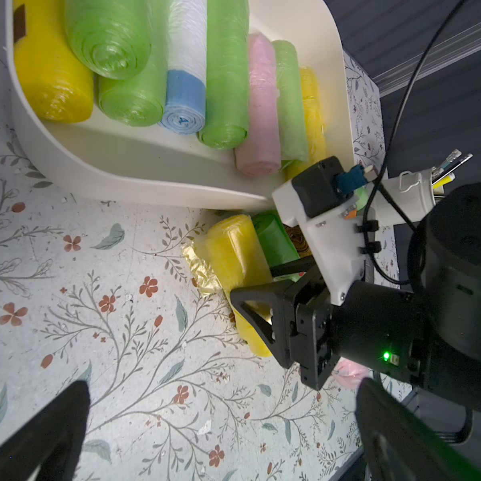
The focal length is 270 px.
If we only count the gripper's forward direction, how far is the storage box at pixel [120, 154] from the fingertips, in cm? The forward offset of the storage box at pixel [120, 154] from the gripper's fingertips along the approach axis is 16.7 cm.
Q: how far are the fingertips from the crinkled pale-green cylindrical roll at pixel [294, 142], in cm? Measured from the fingertips, the crinkled pale-green cylindrical roll at pixel [294, 142] is 28.0 cm away.
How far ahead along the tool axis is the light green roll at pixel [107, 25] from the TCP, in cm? The forward distance from the fingertips along the tool axis to the light green roll at pixel [107, 25] is 11.8 cm.
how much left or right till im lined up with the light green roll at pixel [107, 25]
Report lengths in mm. The sideways correction needed to align the end effector with the light green roll at pixel [107, 25] is 62 mm left.
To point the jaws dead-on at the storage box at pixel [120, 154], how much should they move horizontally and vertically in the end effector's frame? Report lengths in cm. Aligning the claw with the storage box at pixel [120, 154] in gripper coordinates takes 8.2 cm left and 4.7 cm up.
